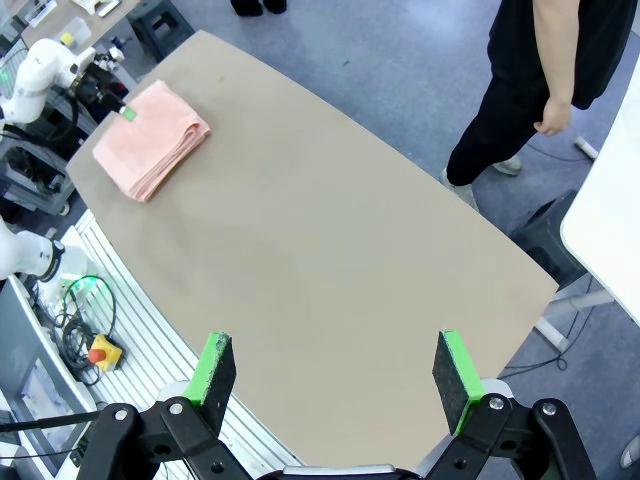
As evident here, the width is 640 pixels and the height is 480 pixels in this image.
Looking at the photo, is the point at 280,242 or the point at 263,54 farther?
the point at 263,54

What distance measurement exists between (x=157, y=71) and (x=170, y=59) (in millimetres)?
54

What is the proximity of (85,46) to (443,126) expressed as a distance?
1.863m

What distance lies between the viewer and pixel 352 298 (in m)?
0.687

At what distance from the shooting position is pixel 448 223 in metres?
0.699

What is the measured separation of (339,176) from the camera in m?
0.754

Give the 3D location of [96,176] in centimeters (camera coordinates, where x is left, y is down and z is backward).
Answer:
(62.7, -19.3, -85.8)

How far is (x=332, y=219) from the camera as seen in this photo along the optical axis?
0.732 m

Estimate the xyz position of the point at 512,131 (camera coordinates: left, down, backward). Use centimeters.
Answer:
(-57.3, -34.5, -95.2)

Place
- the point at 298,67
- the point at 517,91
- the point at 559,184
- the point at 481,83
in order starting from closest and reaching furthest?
the point at 517,91 → the point at 559,184 → the point at 481,83 → the point at 298,67

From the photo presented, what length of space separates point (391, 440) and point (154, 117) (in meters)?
0.895

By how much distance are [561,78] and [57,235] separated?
273.2 centimetres

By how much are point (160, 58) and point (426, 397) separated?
251.0cm

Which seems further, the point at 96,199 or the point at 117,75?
the point at 117,75

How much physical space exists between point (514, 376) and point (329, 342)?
46.30 inches

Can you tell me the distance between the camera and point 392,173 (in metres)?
0.741

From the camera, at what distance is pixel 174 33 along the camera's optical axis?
2062 mm

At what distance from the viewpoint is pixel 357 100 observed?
1.833m

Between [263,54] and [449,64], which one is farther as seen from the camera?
[263,54]

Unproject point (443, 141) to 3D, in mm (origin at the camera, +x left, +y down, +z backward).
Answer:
(-611, -527, -1710)

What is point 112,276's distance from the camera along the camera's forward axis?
3.053 feet

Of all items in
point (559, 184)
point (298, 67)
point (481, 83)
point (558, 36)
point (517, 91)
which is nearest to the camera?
point (558, 36)

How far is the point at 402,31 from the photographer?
193.5 centimetres
